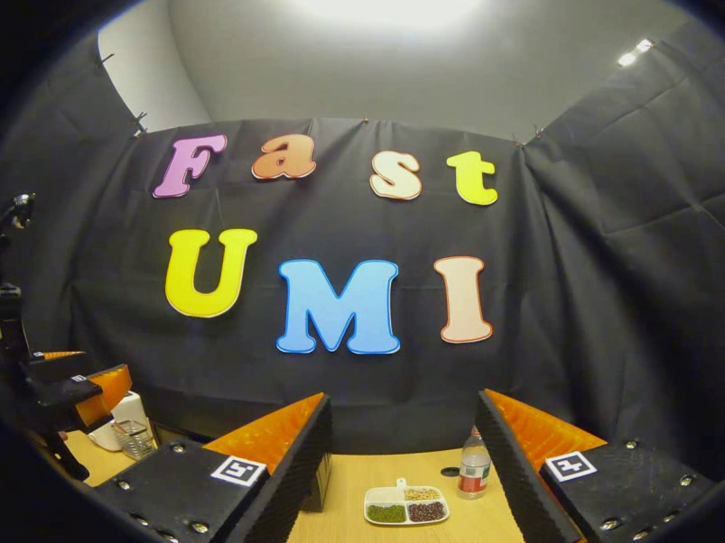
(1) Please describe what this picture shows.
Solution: A wide-angle view shows a gripper with orange and black fingers above a wooden table holding a divided dish and a bottle, with colourful letters reading "Fast UMI" on a black backdrop.
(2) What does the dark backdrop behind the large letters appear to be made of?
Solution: Black fabric
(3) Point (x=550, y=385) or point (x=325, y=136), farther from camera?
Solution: point (x=325, y=136)
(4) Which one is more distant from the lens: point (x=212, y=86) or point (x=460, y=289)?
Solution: point (x=212, y=86)
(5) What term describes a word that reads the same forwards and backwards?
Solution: A palindrome
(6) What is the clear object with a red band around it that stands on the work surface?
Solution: A plastic bottle
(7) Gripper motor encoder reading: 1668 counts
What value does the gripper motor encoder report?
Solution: The gripper motor encoder reports 1668 counts.
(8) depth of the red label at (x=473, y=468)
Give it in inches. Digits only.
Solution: 14.8
